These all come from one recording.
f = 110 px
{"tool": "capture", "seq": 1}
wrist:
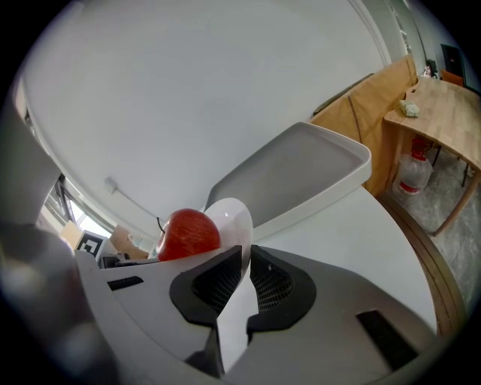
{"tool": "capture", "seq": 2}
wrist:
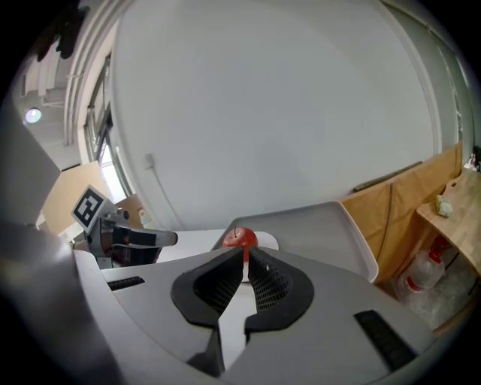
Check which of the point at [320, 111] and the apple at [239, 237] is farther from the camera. point at [320, 111]
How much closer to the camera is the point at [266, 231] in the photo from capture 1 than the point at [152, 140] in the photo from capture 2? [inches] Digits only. 15.7
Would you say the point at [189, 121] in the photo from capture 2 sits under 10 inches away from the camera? nope
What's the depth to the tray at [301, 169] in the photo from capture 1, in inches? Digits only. 8.6
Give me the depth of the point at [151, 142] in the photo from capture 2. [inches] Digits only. 22.7
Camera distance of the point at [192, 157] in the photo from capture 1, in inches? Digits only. 19.0
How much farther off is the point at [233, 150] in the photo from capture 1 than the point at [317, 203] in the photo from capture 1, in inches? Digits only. 14.1
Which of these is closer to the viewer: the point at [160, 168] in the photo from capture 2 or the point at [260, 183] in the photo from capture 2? point at [260, 183] in the photo from capture 2
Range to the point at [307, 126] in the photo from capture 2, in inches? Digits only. 15.0
